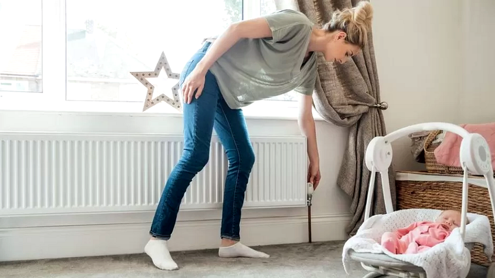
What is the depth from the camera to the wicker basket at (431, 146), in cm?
220.9
